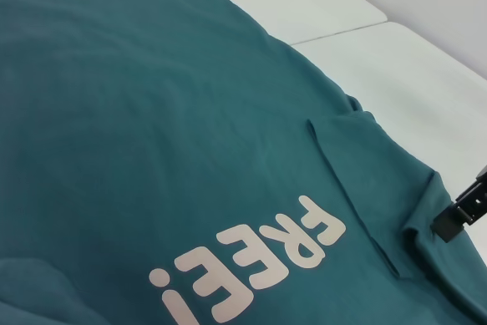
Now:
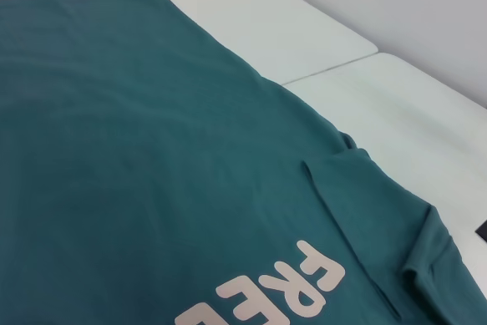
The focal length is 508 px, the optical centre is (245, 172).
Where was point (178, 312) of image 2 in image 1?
[177, 253]
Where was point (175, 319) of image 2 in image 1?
[175, 260]
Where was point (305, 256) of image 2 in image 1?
[306, 211]
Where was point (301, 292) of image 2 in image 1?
[301, 244]
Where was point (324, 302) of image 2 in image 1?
[323, 255]
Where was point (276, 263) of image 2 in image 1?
[277, 215]
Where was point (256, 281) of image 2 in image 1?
[257, 230]
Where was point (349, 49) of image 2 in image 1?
[358, 16]
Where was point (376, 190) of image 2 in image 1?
[380, 152]
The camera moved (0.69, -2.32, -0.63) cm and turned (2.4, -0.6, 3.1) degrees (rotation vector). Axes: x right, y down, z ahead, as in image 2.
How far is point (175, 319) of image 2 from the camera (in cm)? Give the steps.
In image 1: (175, 260)
Lens distortion: small
With the camera's turn undone = (175, 260) rotated by (-2.4, 0.6, -3.1) degrees = (185, 286)
Shift in y = 286 - 319 = -33 px
Pixels from centre = 286 - 172 = 114 px
Depth = (focal length * move down - pixels from centre * move ahead) / shift = (508 * (-2.32) - 114 * (-0.63)) / (-33) = (-1178.56 - (-71.82)) / (-33) = -1106.74 / (-33) = 33.5 cm
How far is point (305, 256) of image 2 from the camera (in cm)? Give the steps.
In image 1: (306, 211)
Lens distortion: small
With the camera's turn undone = (306, 211) rotated by (-2.4, 0.6, -3.1) degrees = (314, 229)
Shift in y = 229 - 256 = -27 px
Pixels from centre = 229 - 172 = 57 px
Depth = (focal length * move down - pixels from centre * move ahead) / shift = (508 * (-2.32) - 57 * (-0.63)) / (-27) = (-1178.56 - (-35.91)) / (-27) = -1142.65 / (-27) = 42.3 cm
